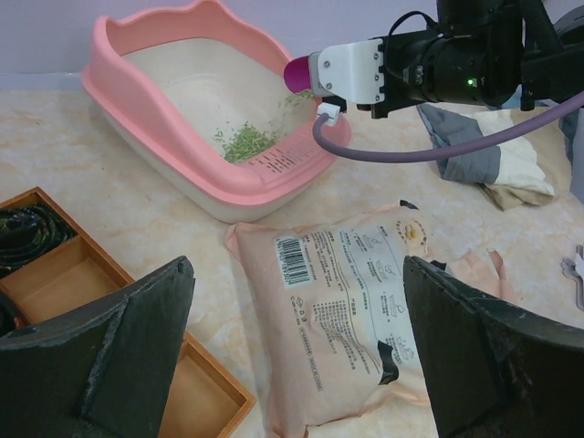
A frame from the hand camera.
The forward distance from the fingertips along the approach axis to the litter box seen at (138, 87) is 0.308 metres.
